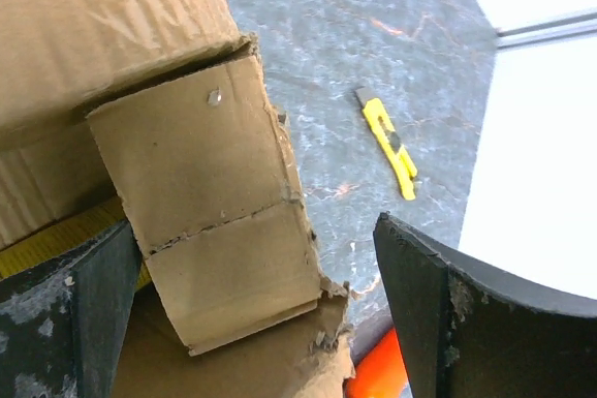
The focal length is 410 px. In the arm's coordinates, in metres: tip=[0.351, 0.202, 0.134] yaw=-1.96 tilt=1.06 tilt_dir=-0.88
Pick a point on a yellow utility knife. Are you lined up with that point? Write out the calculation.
Yellow utility knife: pixel (388, 140)
Spot straight below the gripper: (258, 225)
Error right in the image ≈ 0.259 m
Error up in the image ≈ 0.052 m
Image right, in the arm's axes = (cos(yaw), sin(yaw)) = (cos(-1.96), sin(-1.96)) = (-0.379, -0.925)
Image up, in the arm's axes = (-sin(yaw), cos(yaw)) = (0.925, -0.379)
Move = error right × image right + error up × image up = 0.259 × (-0.379, -0.925) + 0.052 × (0.925, -0.379) = (-0.050, -0.259) m
Goal = tip + move = (0.351, 0.202) + (-0.050, -0.259) = (0.301, -0.057) m
Distance to move = √((-0.050)² + (-0.259)²) = 0.264 m
Lined up (within 0.02 m)? 0.264 ≥ 0.02, so no
